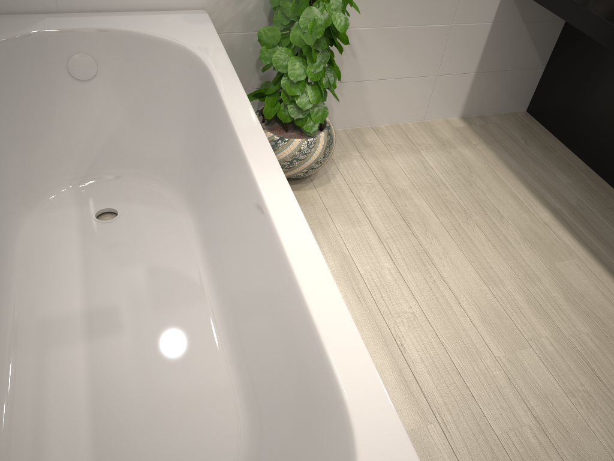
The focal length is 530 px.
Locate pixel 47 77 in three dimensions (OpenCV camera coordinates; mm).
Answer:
(-973, -506, 1989)

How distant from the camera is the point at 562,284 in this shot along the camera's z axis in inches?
85.9

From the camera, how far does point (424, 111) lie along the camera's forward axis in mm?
2964

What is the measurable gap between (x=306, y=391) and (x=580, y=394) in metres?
1.17

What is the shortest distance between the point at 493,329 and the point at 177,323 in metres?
1.14

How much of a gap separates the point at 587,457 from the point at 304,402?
106 centimetres

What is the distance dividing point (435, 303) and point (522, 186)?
3.20ft

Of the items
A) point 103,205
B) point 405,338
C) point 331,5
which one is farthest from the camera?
point 103,205

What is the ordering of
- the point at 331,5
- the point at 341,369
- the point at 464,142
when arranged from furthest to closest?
the point at 464,142 → the point at 331,5 → the point at 341,369

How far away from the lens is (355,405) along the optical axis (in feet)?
3.14

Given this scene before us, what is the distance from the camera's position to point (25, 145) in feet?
6.66

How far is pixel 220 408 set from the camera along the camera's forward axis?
5.19 ft

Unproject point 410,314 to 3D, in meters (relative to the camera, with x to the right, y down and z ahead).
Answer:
(0.39, 0.38, 1.98)

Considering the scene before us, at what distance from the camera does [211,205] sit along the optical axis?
6.28ft

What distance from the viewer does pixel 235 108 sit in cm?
165

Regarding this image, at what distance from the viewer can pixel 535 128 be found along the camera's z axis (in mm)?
3088

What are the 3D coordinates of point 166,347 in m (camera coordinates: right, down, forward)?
(-0.45, 0.44, 1.72)

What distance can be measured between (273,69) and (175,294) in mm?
1013

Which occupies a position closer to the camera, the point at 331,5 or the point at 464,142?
the point at 331,5

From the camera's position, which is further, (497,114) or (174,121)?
(497,114)

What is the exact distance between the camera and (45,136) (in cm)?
209

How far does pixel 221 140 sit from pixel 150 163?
0.68 meters

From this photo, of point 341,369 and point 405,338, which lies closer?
point 341,369
